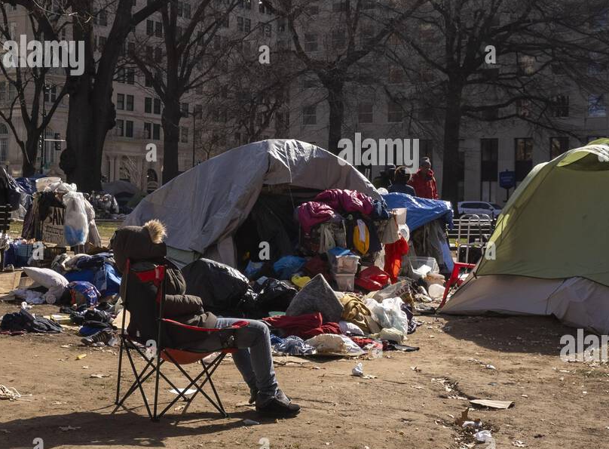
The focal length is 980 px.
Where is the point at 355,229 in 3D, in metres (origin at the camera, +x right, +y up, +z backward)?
(0.68, -0.06, -13.18)

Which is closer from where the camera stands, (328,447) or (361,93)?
(328,447)

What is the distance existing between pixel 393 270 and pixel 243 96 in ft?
70.9

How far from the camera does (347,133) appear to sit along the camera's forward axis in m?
45.8

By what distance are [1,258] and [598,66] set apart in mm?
28783

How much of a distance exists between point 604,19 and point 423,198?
26130 mm

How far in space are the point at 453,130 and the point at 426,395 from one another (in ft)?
109

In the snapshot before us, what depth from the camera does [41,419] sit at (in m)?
6.61

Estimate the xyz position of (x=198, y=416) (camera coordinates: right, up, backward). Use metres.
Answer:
(-0.71, -1.29, -6.76)

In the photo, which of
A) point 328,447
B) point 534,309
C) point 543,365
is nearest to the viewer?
point 328,447

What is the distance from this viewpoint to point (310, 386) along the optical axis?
784 cm

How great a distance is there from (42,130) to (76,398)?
1331 inches

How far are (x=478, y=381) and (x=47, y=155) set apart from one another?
64383 millimetres

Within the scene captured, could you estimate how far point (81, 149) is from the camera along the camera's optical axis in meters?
26.5

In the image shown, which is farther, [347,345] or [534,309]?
[534,309]

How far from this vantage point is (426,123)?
40.1m

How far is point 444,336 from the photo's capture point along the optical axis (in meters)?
10.7

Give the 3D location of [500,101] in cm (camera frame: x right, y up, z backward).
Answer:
(872, 546, -4317)

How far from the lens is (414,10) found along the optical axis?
111 ft

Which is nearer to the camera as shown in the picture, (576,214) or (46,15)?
(576,214)

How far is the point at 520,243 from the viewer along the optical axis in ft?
38.4

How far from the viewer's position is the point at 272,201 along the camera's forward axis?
48.2 feet

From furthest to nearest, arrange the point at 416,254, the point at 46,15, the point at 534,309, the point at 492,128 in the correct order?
1. the point at 492,128
2. the point at 46,15
3. the point at 416,254
4. the point at 534,309
